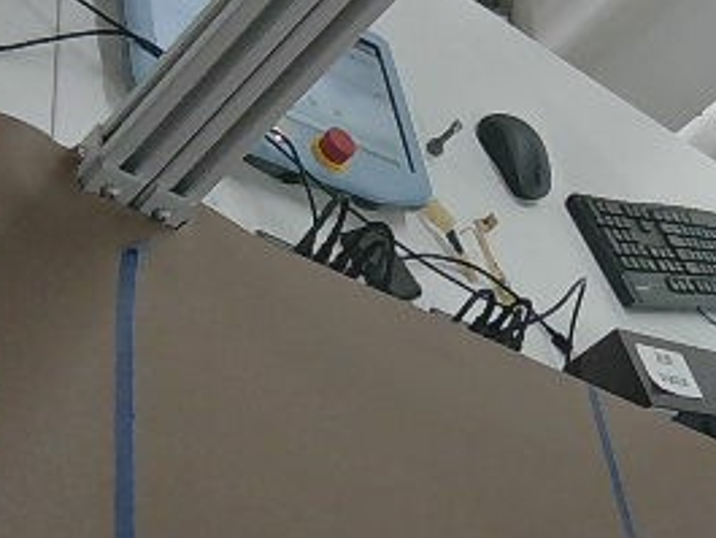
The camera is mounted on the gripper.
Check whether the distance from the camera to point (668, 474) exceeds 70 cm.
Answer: yep
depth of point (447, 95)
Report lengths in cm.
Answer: The depth is 131.2 cm.
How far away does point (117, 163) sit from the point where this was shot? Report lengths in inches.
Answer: It's 26.5 in away.
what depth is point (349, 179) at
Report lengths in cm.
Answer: Roughly 102.9 cm.
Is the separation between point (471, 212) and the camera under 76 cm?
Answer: nope
